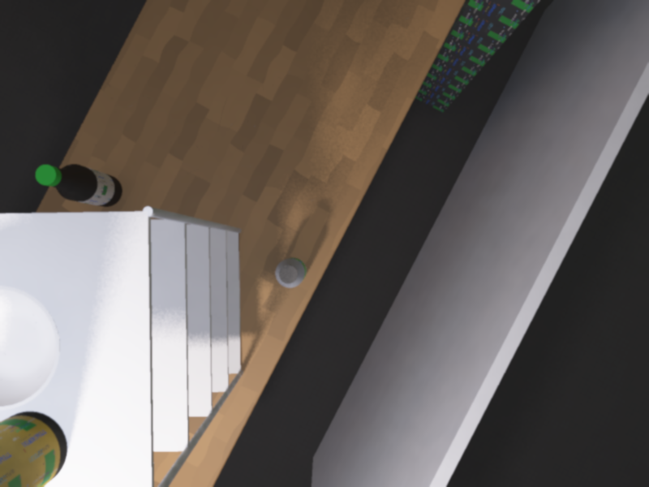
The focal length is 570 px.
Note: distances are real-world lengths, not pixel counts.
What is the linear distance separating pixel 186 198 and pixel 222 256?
0.20 m

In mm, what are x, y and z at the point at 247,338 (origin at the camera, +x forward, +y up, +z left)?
(1062, -177, 144)

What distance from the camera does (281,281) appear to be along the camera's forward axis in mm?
942

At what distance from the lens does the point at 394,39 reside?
3.499 ft

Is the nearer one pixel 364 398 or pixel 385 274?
pixel 364 398

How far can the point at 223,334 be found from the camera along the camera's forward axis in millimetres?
919

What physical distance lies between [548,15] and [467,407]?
1.43 m

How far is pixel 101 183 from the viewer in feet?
3.16

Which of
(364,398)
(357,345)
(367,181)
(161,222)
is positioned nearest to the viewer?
(161,222)

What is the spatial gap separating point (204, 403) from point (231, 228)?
297 mm

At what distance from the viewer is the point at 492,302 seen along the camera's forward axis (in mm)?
928

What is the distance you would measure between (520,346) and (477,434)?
324mm

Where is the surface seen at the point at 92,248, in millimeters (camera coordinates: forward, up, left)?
(517, -5, 210)

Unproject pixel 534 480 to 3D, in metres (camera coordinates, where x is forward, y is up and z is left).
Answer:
(1.879, -0.779, -0.691)

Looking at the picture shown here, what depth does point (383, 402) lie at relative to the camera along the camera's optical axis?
1.32 meters

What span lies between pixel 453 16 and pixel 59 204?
0.81 metres

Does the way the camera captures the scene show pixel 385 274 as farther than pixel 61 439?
Yes

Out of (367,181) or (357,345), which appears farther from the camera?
(357,345)

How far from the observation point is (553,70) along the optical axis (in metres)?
1.34

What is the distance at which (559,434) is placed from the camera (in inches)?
74.04

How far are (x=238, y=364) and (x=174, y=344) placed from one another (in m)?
0.42

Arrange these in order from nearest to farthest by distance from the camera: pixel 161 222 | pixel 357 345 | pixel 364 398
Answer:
pixel 161 222 < pixel 364 398 < pixel 357 345

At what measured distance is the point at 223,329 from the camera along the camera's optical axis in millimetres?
919
